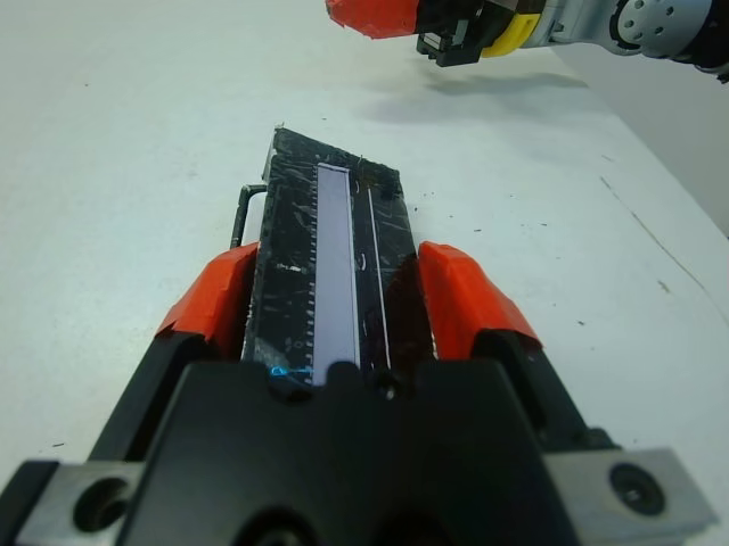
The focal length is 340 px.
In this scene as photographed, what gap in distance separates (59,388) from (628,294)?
0.716ft

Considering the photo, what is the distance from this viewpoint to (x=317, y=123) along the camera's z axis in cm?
20.0

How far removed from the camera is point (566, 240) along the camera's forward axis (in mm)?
165

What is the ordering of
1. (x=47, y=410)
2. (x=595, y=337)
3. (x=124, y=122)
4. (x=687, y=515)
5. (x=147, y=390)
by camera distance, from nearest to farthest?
1. (x=687, y=515)
2. (x=147, y=390)
3. (x=47, y=410)
4. (x=595, y=337)
5. (x=124, y=122)

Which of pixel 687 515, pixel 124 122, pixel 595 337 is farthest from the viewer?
pixel 124 122

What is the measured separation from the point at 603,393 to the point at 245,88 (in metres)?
0.242

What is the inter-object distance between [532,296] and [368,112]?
14.8 cm

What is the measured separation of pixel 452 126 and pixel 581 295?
129 mm

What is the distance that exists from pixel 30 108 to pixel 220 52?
0.121 m

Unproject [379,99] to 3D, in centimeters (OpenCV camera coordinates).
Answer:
(2.3, -12.3, 22.5)

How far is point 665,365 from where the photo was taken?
0.427 ft

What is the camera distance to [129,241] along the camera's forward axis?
0.449 feet

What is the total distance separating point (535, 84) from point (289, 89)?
0.193 m

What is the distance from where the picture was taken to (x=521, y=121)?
22.9 cm

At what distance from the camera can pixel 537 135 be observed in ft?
0.722

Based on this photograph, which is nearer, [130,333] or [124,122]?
[130,333]

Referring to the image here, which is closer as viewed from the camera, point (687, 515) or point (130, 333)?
point (687, 515)

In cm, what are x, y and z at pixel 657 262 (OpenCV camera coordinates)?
(15.1, -1.2, 16.3)

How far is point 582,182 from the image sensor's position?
19.5cm

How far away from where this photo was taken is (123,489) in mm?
51

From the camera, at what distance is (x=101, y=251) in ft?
0.436

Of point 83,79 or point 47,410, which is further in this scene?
point 83,79

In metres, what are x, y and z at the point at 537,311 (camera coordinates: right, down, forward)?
(0.078, 0.010, 0.139)
